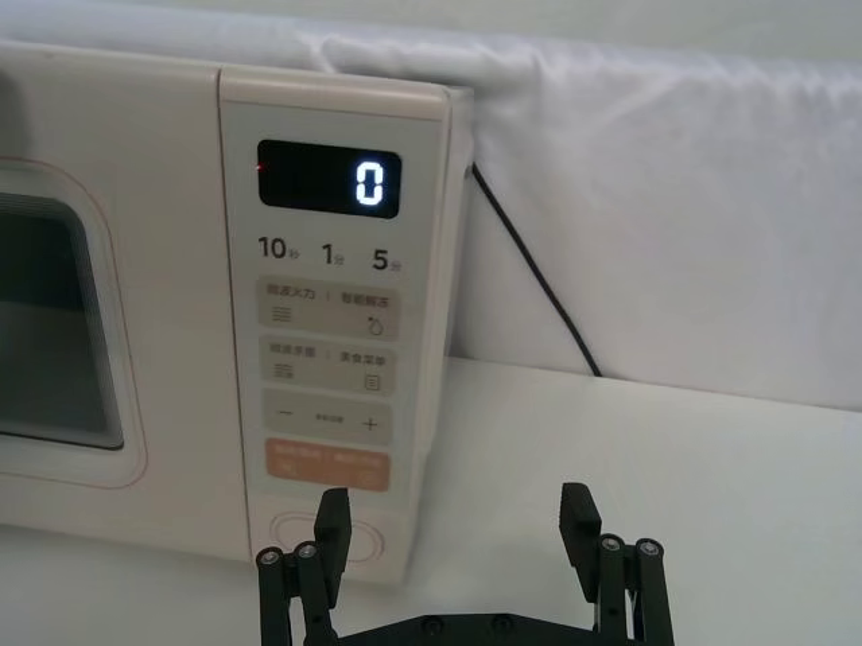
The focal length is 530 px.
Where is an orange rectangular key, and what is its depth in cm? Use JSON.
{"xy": [326, 466], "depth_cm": 24.5}
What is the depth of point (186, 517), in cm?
27.0
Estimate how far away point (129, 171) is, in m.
0.20
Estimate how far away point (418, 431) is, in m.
0.24
